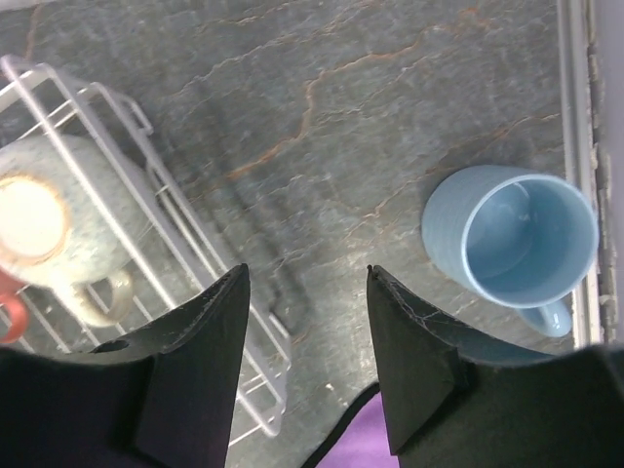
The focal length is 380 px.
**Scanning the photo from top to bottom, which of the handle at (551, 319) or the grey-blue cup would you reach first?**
the grey-blue cup

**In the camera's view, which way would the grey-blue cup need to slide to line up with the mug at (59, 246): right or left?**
left

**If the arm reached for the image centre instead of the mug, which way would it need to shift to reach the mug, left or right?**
left

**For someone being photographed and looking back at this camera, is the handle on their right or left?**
left

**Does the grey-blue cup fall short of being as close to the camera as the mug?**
yes

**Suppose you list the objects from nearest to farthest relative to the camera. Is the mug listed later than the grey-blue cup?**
no

